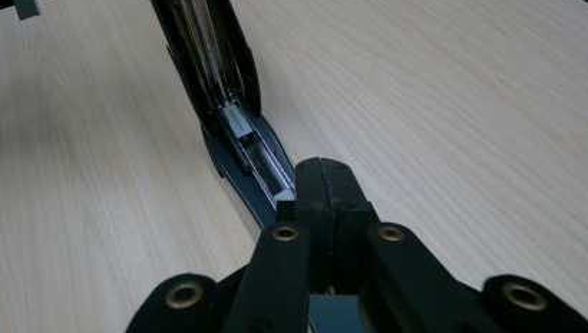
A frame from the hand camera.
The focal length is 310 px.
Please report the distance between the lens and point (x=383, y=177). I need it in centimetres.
23.9 centimetres

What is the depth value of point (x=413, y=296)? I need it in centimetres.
5.5 centimetres

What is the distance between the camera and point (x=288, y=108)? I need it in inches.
10.8 inches

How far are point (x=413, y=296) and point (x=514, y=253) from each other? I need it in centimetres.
20.3 centimetres

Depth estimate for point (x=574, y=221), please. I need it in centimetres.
21.8 centimetres

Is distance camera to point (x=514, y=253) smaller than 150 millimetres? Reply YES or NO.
NO

